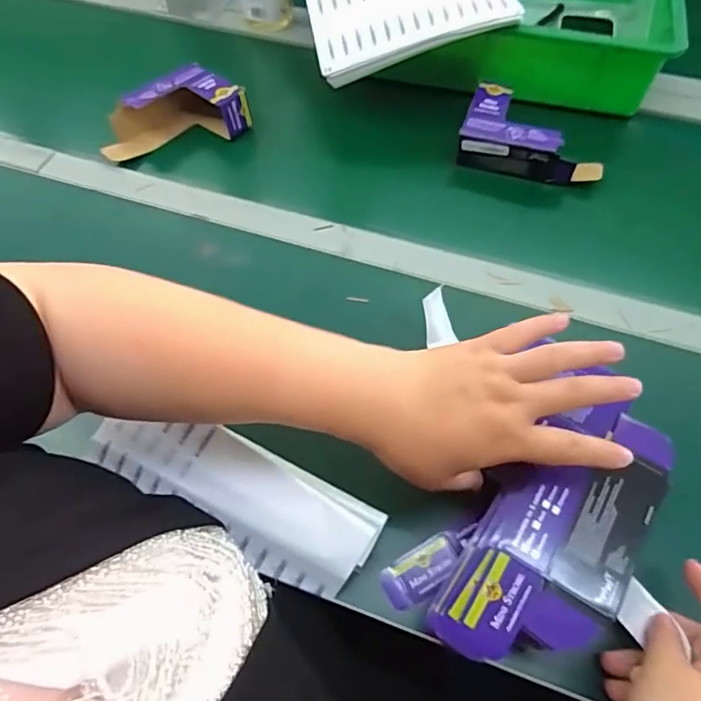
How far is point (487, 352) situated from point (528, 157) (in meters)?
0.340

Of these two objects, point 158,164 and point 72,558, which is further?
point 158,164

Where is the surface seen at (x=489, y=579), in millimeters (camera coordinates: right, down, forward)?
(85, 140, 321)

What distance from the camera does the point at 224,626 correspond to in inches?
9.40

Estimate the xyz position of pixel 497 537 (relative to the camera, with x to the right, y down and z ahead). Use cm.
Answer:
(9.3, 11.8, 33.3)

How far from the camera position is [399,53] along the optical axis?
0.567m

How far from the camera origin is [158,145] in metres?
0.626

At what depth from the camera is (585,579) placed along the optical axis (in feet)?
1.036

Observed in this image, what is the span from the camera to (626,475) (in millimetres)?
346

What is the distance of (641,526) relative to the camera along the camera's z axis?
1.088ft

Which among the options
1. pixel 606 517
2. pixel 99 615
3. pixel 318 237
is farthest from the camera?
pixel 318 237

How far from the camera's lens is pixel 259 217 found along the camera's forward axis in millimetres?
558

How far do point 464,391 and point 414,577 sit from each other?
16.0 cm

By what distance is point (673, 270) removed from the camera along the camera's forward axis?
2.554 ft

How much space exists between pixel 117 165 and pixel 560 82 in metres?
0.525

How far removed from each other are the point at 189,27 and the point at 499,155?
0.510 meters

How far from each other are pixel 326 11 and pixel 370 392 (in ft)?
1.634

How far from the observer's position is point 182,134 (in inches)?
25.14

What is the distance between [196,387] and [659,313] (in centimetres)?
42.9

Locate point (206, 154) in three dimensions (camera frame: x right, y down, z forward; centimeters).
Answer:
(-17.4, -23.6, 63.3)

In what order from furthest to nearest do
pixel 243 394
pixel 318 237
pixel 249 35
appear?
pixel 249 35 > pixel 318 237 > pixel 243 394

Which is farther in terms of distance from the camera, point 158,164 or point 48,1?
point 48,1

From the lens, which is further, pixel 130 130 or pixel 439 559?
pixel 130 130
